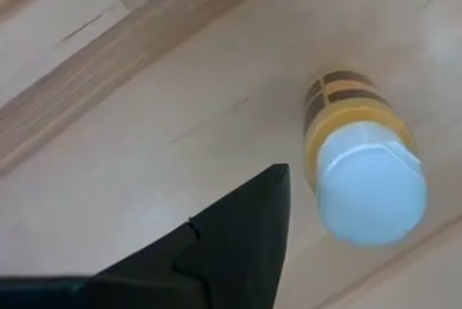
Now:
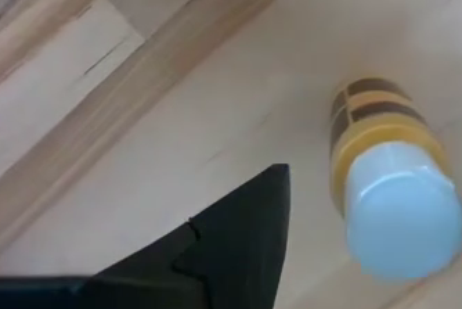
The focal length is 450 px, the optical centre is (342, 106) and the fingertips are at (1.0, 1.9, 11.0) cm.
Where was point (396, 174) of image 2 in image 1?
[369, 145]
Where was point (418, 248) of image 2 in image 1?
[384, 217]
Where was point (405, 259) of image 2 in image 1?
[372, 226]
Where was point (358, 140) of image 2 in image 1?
[334, 118]
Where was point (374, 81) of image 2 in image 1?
[348, 73]
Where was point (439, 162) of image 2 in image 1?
[408, 145]
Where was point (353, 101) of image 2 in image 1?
[329, 87]
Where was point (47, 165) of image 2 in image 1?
[15, 127]
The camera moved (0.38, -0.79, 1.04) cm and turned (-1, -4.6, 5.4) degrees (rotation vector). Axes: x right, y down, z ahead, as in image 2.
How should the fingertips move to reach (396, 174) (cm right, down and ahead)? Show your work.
Match in image 1: (369, 145)
Lens distortion: small
Without the rotation = (369, 145) rotated by (1, 4.6, -5.4) degrees = (409, 133)
Shift in y = 133 - 174 = -41 px
Pixels from centre = 133 - 106 = 27 px
Depth = (focal length · move down - pixels from centre · move ahead) / shift = (450 · (-0.79) - 27 · 1.04) / (-41) = (-355.5 - 28.08) / (-41) = -383.58 / (-41) = 9.4 cm
Right of the camera = (x - centre x) · depth / focal length = (396 - 342) · 9.4 / 450 = 1.1 cm
Down from the camera = (y - centre y) · depth / focal length = (174 - 106) · 9.4 / 450 = 1.4 cm
From the fingertips = (right, down, depth) - fingertips = (1.1, 1.4, 9.4) - (1.0, 1.9, 11.0) = (0.1, -0.5, -1.6) cm
Between the fingers? maybe
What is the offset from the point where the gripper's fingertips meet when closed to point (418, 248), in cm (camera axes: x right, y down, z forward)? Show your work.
Match in image 1: (384, 217)
Lens distortion: small
Without the rotation = (384, 217) rotated by (1, 4.6, -5.4) degrees = (431, 204)
Shift in y = 204 - 248 = -44 px
Pixels from centre = 204 - 106 = 98 px
Depth = (focal length · move down - pixels from centre · move ahead) / shift = (450 · (-0.79) - 98 · 1.04) / (-44) = (-355.5 - 101.92) / (-44) = -457.42 / (-44) = 10.4 cm
Right of the camera = (x - centre x) · depth / focal length = (418 - 342) · 10.4 / 450 = 1.8 cm
Down from the camera = (y - centre y) · depth / focal length = (248 - 106) · 10.4 / 450 = 3.3 cm
From the fingertips = (right, down, depth) - fingertips = (1.8, 3.3, 10.4) - (1.0, 1.9, 11.0) = (0.8, 1.4, -0.6) cm
Between the fingers? maybe
